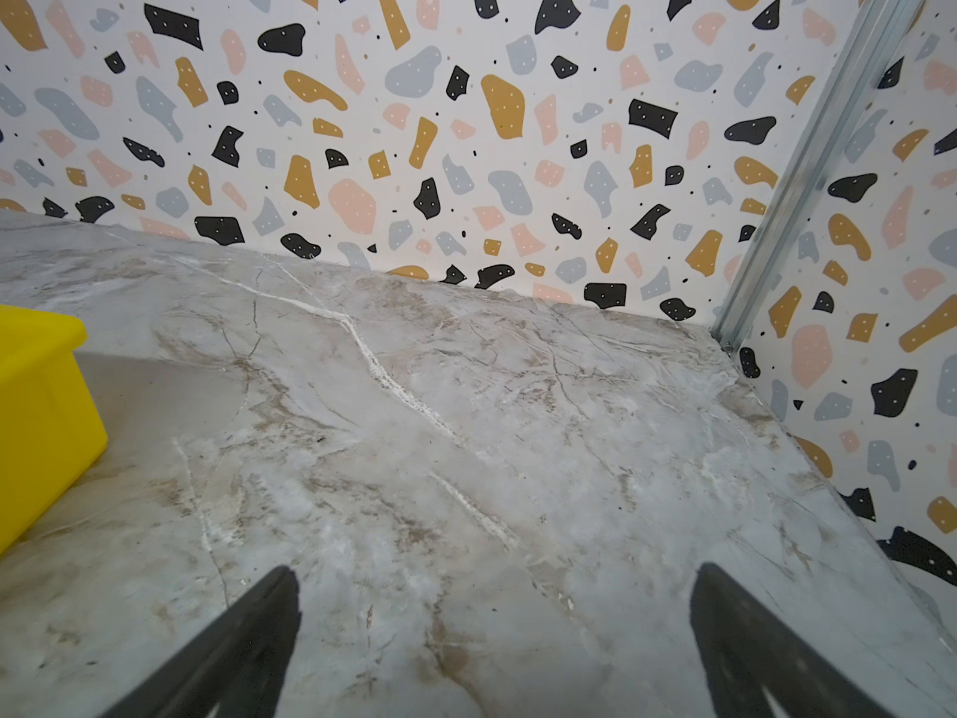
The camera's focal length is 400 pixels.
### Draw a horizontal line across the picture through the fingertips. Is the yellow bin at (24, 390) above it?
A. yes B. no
A

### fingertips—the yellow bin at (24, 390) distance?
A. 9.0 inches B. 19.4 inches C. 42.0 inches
A

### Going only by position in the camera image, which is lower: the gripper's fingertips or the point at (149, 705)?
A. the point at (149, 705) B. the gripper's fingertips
A

